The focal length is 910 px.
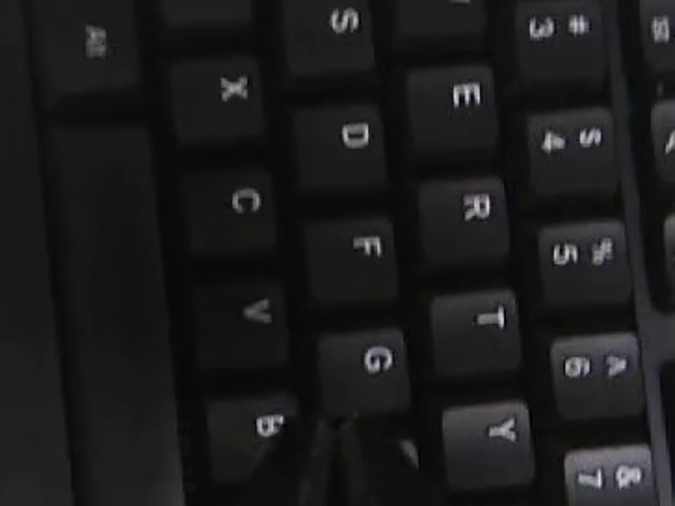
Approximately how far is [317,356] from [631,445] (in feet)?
0.175

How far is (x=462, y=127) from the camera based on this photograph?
15.1 centimetres

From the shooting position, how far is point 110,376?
14.6cm

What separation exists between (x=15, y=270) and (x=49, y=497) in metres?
0.037

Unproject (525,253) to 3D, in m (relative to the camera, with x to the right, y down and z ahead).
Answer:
(0.031, 0.000, 0.152)

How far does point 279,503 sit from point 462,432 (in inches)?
2.53

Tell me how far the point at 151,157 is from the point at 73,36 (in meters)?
0.023

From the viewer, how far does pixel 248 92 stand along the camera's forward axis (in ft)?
0.490

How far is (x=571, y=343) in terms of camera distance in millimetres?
150

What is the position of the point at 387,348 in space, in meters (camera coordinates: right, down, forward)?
(0.008, 0.016, 0.149)

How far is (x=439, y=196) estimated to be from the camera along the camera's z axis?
0.150 m

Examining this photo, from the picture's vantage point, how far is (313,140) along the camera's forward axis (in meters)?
0.149

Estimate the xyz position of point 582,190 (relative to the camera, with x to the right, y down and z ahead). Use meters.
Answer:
(0.040, -0.010, 0.152)

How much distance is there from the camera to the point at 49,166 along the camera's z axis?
15.0 cm

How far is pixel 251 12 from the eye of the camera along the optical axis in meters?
0.150

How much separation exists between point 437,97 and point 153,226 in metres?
0.051

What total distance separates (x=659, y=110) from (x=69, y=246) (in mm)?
99

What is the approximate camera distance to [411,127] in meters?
0.150
